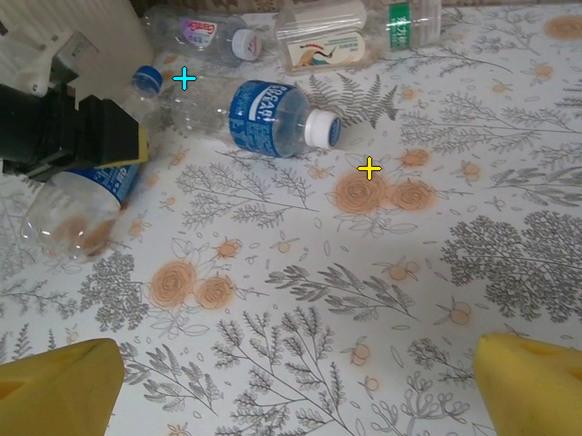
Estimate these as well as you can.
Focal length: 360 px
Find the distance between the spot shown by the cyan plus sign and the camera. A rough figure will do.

About 46 centimeters.

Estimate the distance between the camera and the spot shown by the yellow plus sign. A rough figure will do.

About 31 centimeters.

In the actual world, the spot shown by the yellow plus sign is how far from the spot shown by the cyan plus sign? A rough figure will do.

About 29 centimeters.

